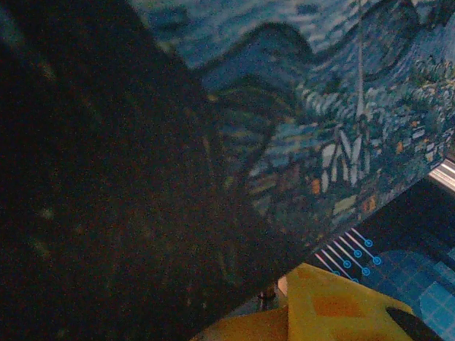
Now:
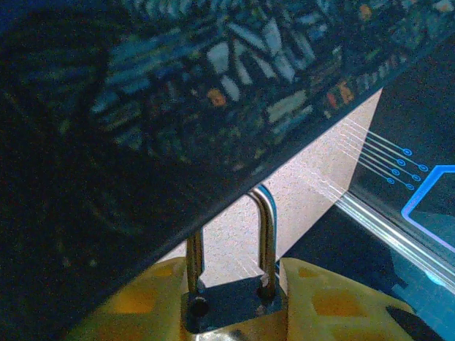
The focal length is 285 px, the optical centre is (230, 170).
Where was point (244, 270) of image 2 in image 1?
hidden
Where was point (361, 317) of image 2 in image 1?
on the gripper
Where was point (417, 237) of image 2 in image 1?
out of view
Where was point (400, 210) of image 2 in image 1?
out of view
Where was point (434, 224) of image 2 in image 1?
out of view
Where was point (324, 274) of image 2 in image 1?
on the gripper
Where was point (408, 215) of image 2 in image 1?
out of view
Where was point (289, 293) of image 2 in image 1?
on the gripper
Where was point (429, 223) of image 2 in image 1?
out of view
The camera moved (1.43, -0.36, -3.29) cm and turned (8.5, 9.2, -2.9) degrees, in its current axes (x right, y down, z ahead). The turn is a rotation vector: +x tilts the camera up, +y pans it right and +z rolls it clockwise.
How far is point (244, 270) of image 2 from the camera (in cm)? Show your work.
Same point in image 1: hidden, so can't triangulate
Estimated depth ≈ 58.5 cm
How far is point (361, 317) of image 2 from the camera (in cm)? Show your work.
Same point in image 1: it moves with the camera, so can't triangulate
Estimated depth ≈ 6.0 cm
